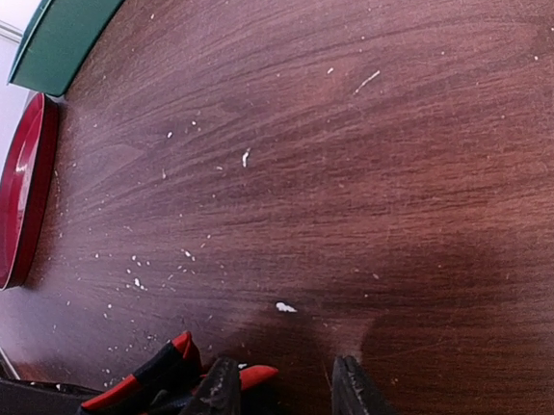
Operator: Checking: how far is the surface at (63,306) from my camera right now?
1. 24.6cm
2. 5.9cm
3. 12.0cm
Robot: 1
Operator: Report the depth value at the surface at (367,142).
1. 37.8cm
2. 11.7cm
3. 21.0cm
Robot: 2
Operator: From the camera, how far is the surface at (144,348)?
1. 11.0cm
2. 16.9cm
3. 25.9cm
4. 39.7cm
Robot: 2
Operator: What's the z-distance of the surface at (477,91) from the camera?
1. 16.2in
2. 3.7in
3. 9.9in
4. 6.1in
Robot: 2
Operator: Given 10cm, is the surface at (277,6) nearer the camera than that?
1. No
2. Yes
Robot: 1
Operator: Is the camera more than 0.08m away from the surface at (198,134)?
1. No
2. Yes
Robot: 2
